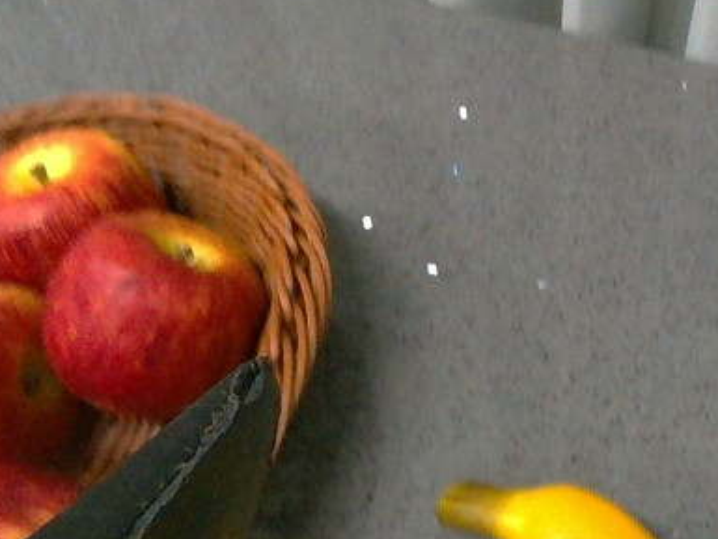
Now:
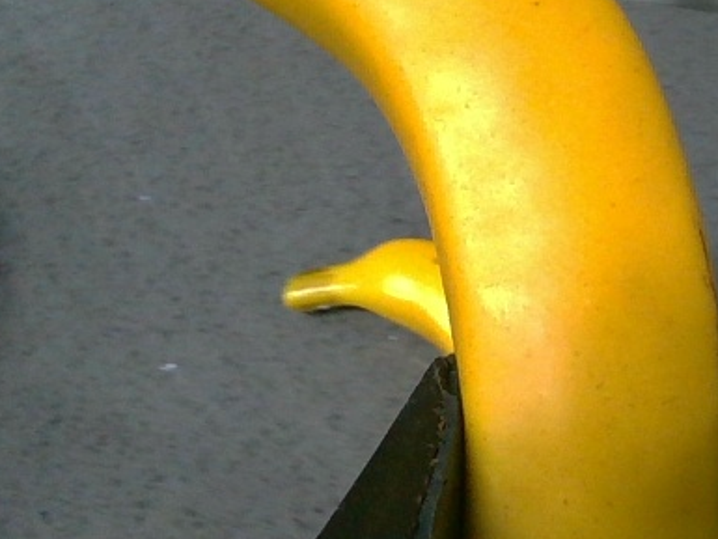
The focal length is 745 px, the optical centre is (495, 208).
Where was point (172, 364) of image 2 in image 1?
[620, 475]
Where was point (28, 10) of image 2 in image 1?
[382, 78]
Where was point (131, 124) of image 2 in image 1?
[514, 204]
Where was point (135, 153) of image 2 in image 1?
[525, 236]
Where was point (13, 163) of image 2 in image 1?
[399, 232]
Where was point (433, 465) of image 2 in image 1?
on the gripper
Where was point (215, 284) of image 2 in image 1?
[647, 389]
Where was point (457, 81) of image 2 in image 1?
moved
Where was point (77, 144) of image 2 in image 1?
[461, 219]
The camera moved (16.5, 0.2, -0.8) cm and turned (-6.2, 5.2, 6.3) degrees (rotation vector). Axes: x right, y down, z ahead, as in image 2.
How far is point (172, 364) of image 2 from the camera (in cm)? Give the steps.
Same point in image 1: (620, 475)
Lens distortion: small
Corrected for the turn = (620, 475) rotated by (6.2, -5.2, -6.3) degrees = (572, 374)
Shift in x = 572 - 172 = 400 px
Pixels from centre = 572 - 495 = 77 px
Depth = (focal length * move right - pixels from centre * move ahead) / shift = (745 * 16.5 - 77 * (-0.8)) / 400 = (12292.5 - (-61.6)) / 400 = 12354.1 / 400 = 30.9 cm
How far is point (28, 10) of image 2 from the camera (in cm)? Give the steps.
Same point in image 1: (382, 78)
Lens distortion: small
Corrected for the turn = (382, 78) rotated by (6.2, -5.2, -6.3) degrees = (289, 7)
Shift in x = 289 - 28 = 261 px
Pixels from centre = 289 - 495 = -206 px
Depth = (focal length * move right - pixels from centre * move ahead) / shift = (745 * 16.5 - (-206) * (-0.8)) / 261 = (12292.5 - 164.8) / 261 = 12127.7 / 261 = 46.5 cm
